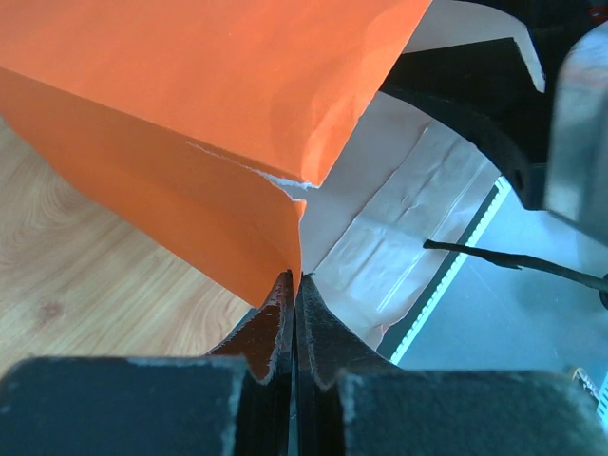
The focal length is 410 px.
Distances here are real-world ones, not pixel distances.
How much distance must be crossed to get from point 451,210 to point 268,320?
14.3cm

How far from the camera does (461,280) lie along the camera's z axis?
486mm

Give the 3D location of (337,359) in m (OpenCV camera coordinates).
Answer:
(0.006, 0.024, 0.075)

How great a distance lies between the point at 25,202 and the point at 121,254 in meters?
0.074

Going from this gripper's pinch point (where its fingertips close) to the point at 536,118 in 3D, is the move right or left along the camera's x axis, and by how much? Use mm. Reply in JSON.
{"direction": "right", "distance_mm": 86}

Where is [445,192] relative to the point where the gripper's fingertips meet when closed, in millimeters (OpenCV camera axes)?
(77, -37, 67)

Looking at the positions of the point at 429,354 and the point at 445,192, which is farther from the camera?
the point at 429,354

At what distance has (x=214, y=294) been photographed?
1.146 ft

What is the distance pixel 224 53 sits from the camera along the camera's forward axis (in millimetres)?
127

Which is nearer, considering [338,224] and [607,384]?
[338,224]

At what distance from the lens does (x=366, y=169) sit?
237 mm

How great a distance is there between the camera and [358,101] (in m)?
0.111

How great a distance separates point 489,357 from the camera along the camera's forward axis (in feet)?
1.645

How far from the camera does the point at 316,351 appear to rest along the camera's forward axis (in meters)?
0.079

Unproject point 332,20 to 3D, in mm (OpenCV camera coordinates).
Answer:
(8, -61, 121)

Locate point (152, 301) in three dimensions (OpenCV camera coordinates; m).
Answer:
(-0.121, 0.059, 0.325)

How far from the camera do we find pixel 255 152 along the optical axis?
3.99 inches

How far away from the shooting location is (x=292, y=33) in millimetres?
123

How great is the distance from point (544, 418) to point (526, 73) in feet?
0.559

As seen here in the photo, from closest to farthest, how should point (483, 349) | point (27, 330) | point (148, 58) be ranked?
point (148, 58) < point (27, 330) < point (483, 349)

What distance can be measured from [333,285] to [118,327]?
20.0 centimetres

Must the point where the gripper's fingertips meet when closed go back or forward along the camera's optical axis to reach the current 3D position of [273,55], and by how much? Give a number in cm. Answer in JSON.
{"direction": "back", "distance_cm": 2.8}

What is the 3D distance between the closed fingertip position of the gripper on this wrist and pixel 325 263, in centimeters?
5.9

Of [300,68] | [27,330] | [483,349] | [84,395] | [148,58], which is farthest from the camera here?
[483,349]

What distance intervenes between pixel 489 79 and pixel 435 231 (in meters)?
0.072

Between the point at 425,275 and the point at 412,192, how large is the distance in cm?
5.0

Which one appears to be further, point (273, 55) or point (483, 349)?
point (483, 349)
